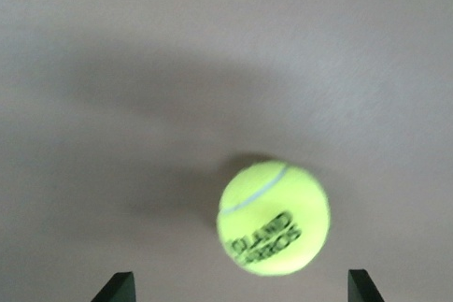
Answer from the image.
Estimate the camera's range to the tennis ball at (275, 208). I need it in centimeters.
The distance from the camera to the tennis ball at (275, 208) is 19 cm.
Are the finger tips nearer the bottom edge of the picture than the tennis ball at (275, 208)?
Yes.
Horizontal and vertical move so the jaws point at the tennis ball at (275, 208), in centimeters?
To line the gripper up with the tennis ball at (275, 208), it should move 2 cm to the right and 2 cm up.
